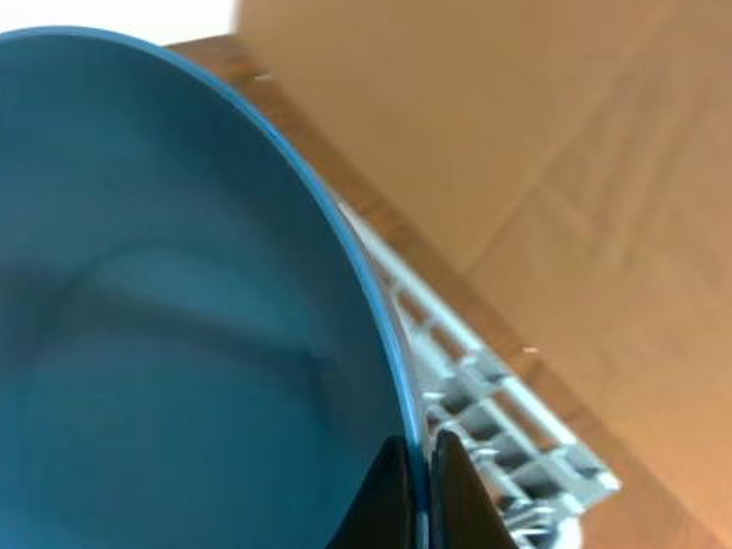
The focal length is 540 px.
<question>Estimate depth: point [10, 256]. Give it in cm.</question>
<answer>Roughly 15.5 cm from the viewpoint.</answer>
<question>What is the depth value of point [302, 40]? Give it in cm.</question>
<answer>58.2 cm from the camera.</answer>
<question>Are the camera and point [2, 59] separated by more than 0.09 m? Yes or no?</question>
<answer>Yes</answer>
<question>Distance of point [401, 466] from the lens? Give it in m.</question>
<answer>0.079 m.</answer>
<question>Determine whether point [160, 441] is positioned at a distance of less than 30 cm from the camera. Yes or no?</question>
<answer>Yes</answer>
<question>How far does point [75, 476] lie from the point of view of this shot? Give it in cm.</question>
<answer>The depth is 15.2 cm.</answer>
